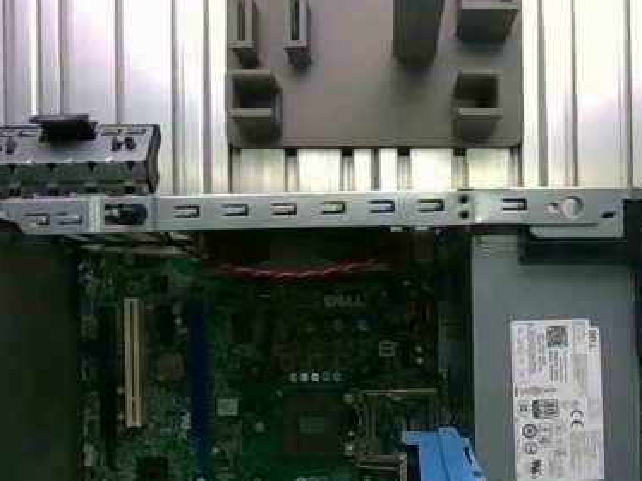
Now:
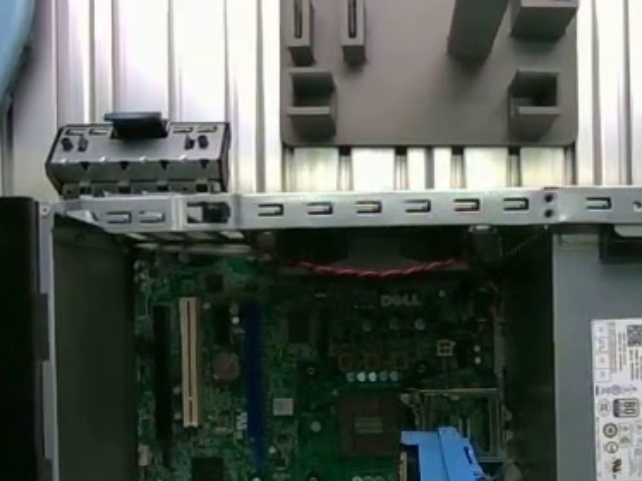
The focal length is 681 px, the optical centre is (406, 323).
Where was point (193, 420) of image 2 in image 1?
[136, 420]
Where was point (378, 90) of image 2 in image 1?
[324, 91]
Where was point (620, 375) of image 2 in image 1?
[539, 376]
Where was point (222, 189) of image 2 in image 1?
[150, 191]
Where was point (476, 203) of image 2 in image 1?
[391, 205]
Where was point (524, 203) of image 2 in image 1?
[438, 204]
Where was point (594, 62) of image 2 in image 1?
[540, 63]
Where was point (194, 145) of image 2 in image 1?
[121, 147]
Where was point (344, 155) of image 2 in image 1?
[290, 156]
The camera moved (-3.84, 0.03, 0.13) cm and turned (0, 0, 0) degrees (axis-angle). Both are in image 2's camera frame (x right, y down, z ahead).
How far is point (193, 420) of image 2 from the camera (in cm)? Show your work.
In image 1: (136, 420)
Lens distortion: small
Corrected for the turn = (136, 420) rotated by (0, 0, 0) degrees = (136, 420)
Parallax in x = 136 - 193 = -57 px
Pixels from centre = 136 - 406 = -270 px
Depth = (focal length · move right - pixels from centre · move ahead) / parallax = (681 · (-3.84) - (-270) · 0.13) / (-57) = (-2615.04 - (-35.1)) / (-57) = -2579.94 / (-57) = 45.3 cm
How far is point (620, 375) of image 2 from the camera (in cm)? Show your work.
In image 1: (539, 376)
Lens distortion: small
Corrected for the turn = (539, 376) rotated by (0, 0, 0) degrees = (539, 376)
Parallax in x = 539 - 620 = -81 px
Pixels from centre = 539 - 406 = 133 px
Depth = (focal length · move right - pixels from centre · move ahead) / parallax = (681 · (-3.84) - 133 · 0.13) / (-81) = (-2615.04 - 17.29) / (-81) = -2632.33 / (-81) = 32.5 cm
